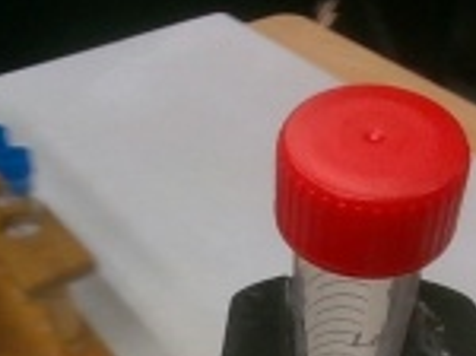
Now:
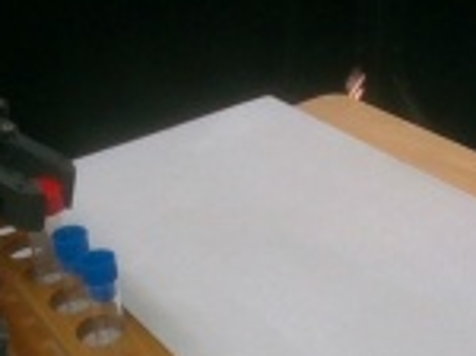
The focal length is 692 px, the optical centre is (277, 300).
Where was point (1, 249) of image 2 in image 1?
out of view
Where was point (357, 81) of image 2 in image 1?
[325, 4]
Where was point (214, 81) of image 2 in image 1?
out of view
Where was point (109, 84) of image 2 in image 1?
out of view
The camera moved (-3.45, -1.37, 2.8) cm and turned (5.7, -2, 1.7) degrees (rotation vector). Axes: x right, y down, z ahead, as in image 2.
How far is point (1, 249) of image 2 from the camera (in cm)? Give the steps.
In image 1: out of view, so can't triangulate
Depth ≈ 37.6 cm
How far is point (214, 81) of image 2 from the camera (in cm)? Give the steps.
In image 1: out of view, so can't triangulate
Depth ≈ 153.9 cm
